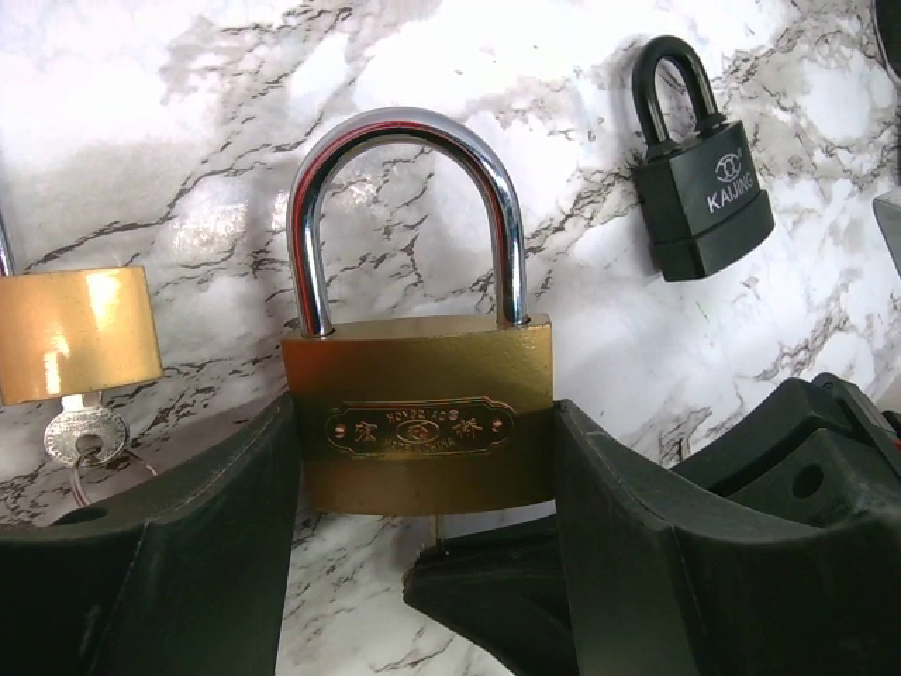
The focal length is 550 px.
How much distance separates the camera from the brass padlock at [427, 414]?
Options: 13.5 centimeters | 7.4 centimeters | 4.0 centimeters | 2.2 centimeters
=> 13.5 centimeters
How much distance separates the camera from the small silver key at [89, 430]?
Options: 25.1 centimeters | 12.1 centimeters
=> 12.1 centimeters
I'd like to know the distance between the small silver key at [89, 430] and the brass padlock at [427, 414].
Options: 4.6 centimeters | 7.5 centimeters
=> 7.5 centimeters
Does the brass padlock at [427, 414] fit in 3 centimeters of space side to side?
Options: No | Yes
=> No
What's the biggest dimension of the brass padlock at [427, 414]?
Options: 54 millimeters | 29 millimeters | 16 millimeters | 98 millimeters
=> 98 millimeters
